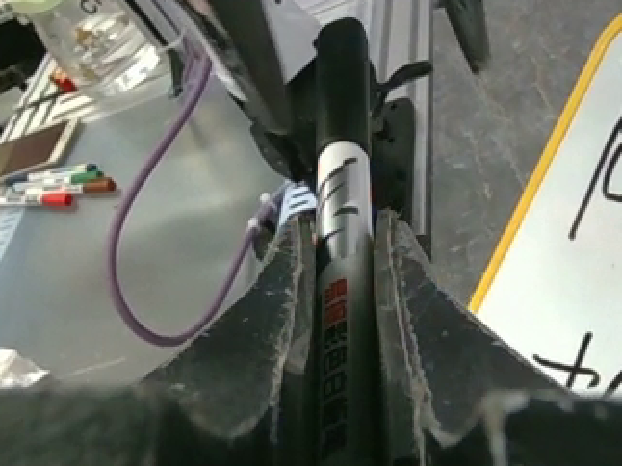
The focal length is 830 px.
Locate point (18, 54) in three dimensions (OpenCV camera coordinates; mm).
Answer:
(-549, -338, 1571)

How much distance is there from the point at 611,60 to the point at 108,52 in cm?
73.7

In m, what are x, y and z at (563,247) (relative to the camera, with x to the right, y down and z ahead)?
(0.104, 0.006, 0.338)

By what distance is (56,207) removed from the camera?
2.867ft

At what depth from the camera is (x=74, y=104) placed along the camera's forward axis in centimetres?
102.7

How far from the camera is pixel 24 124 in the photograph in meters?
1.063

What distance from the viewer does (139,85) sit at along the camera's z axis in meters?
0.948

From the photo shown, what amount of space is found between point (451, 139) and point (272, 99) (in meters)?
0.450

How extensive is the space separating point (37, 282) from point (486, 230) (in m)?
0.445

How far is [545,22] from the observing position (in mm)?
661

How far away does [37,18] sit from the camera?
919 millimetres

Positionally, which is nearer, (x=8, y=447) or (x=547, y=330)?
(x=8, y=447)

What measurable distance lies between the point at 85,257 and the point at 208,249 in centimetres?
15.0

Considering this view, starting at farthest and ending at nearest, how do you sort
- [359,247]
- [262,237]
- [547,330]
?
[262,237] → [547,330] → [359,247]

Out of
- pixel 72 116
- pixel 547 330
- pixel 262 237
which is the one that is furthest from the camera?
pixel 72 116

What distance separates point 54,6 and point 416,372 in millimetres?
904

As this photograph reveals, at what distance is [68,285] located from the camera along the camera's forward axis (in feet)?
2.524

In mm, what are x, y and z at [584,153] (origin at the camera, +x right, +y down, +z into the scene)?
(111, -32, 329)

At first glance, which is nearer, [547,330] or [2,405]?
[2,405]

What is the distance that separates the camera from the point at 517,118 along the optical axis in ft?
1.994

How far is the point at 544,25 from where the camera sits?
0.658 meters

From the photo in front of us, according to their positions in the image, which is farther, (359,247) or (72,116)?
(72,116)

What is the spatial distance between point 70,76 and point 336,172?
897mm
